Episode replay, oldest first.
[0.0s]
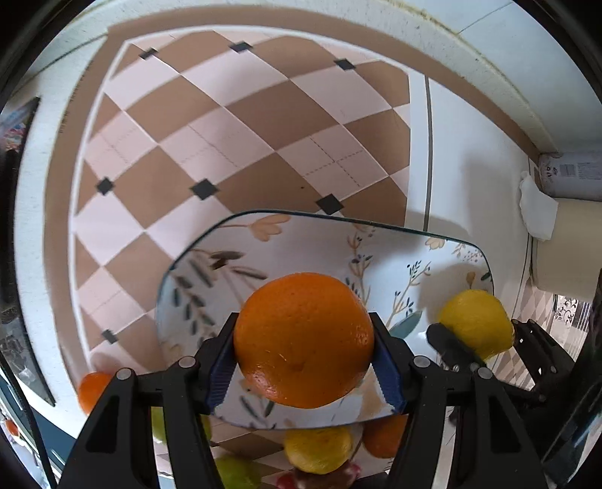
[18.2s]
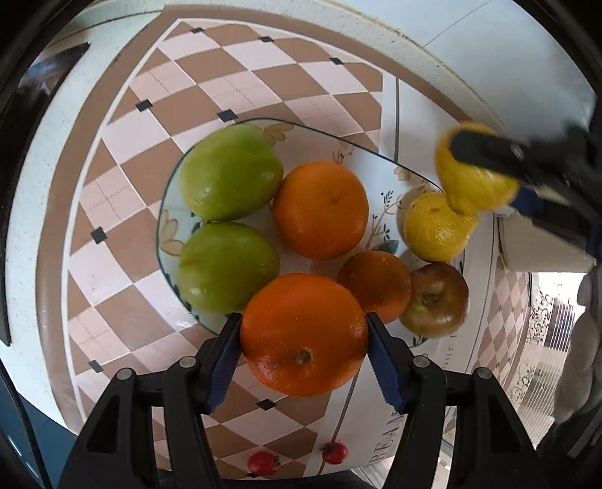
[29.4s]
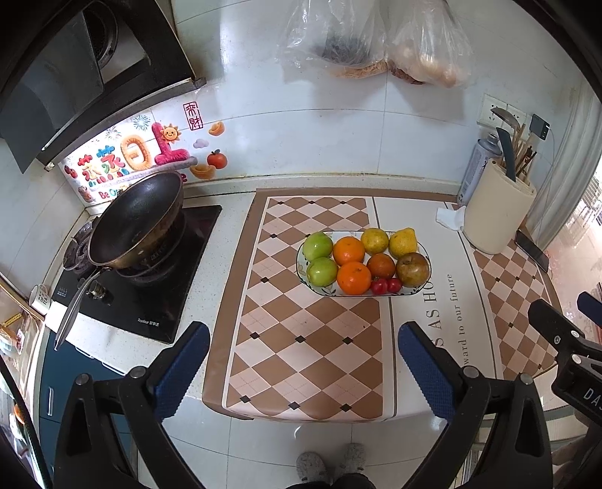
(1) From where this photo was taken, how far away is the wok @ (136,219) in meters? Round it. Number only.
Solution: 0.52
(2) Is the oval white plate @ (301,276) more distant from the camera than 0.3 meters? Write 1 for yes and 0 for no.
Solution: 1
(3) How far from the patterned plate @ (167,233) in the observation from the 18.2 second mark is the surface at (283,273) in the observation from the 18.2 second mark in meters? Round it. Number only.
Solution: 0.09
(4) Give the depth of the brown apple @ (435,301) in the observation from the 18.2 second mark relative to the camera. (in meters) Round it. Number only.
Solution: 0.15
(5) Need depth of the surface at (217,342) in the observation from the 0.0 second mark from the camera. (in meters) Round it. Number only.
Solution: 0.08
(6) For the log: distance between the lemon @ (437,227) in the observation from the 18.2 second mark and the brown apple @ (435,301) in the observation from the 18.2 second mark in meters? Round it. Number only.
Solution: 0.06
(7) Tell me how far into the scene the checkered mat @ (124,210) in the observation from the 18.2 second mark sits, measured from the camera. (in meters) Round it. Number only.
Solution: 0.14
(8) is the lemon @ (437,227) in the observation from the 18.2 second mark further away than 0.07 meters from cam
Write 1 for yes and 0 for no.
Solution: 1
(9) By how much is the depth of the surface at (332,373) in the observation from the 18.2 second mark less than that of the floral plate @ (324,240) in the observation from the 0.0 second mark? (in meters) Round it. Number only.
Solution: 0.05
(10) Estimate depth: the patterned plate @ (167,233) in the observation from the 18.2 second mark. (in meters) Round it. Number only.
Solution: 0.13
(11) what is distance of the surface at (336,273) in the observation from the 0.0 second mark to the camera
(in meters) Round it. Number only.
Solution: 0.15
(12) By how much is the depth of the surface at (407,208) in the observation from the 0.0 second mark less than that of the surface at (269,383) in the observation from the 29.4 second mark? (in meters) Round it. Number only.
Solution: 0.18
